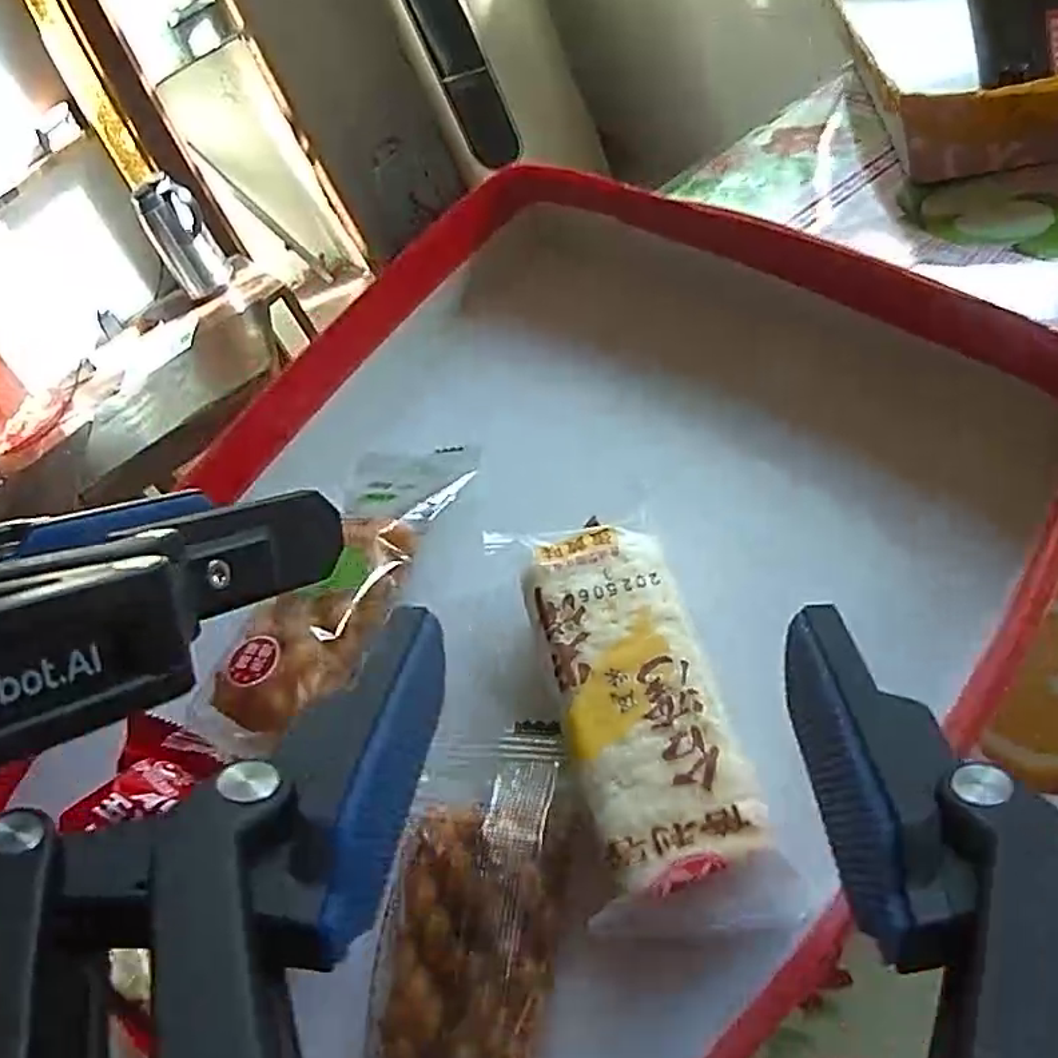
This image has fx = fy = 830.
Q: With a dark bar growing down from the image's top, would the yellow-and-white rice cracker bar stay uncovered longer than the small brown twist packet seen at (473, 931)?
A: No.
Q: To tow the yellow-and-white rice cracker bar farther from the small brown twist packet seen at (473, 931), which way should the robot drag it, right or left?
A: Right.
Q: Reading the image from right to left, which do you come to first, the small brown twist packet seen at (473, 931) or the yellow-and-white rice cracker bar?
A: The yellow-and-white rice cracker bar.
